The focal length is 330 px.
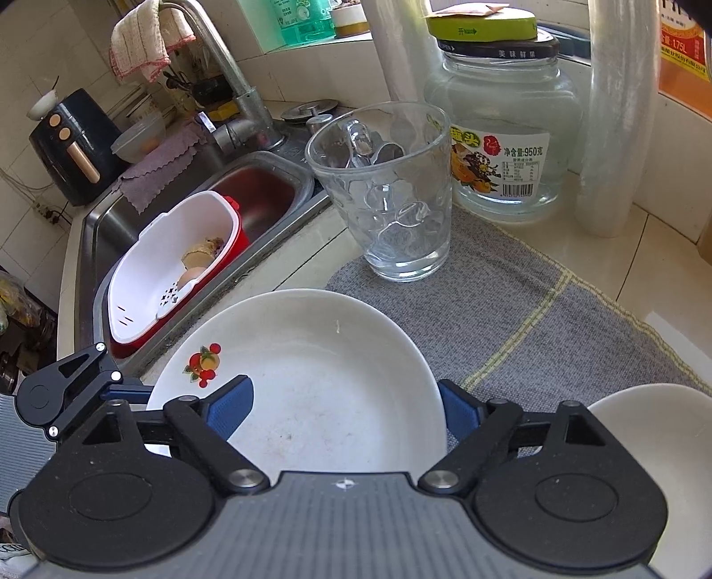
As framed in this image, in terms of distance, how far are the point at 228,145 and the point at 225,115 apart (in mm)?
269

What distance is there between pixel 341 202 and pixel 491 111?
11.3 centimetres

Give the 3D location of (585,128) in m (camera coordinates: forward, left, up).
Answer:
(0.156, -0.163, 0.119)

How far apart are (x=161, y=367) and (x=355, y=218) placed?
20.5cm

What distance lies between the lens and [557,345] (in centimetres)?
16.5

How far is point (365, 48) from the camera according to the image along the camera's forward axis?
0.315m

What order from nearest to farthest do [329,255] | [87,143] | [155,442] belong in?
[155,442]
[329,255]
[87,143]

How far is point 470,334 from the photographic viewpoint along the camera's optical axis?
0.188 metres

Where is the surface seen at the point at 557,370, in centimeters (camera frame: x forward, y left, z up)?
(15.7, -12.1, -3.7)

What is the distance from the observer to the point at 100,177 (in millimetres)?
632

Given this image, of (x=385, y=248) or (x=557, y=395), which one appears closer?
(x=557, y=395)

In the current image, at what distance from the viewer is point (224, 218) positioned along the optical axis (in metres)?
0.399

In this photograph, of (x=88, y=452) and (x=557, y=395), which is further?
(x=557, y=395)

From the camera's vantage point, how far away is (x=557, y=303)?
6.99 inches

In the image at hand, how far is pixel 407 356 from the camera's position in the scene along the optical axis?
0.140 m

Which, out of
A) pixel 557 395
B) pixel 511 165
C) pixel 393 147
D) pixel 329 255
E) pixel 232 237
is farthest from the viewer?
pixel 232 237

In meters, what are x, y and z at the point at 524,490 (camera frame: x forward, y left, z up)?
(0.048, -0.034, -0.035)

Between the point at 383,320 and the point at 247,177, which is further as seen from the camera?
the point at 247,177

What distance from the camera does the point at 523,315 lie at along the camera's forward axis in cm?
18.2

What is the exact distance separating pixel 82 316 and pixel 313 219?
35.5 centimetres

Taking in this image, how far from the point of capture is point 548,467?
5.3 centimetres

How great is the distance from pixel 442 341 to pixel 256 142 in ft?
1.272

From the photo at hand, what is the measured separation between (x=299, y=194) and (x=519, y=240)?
220 mm
